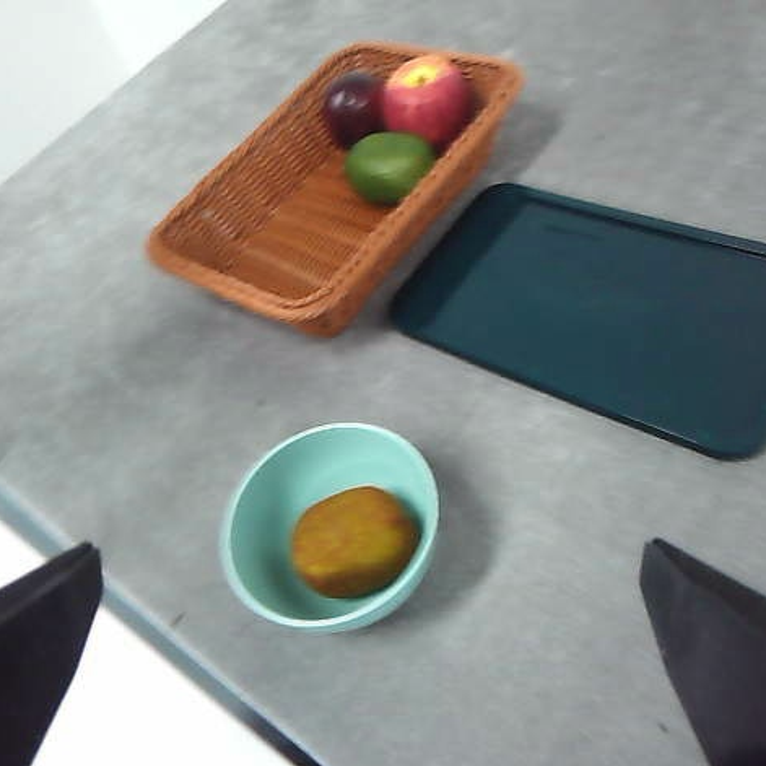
end effector tip to the mint-teal bowl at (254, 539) distance: 31.0cm
gripper lateral delta to the plate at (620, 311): 16.5cm to the right
lateral gap from the jaws to the orange-brown fruit: 0.9cm to the left
the orange-brown fruit depth value: 39.5cm
the plate approach depth from the jaw tips: 36.8cm
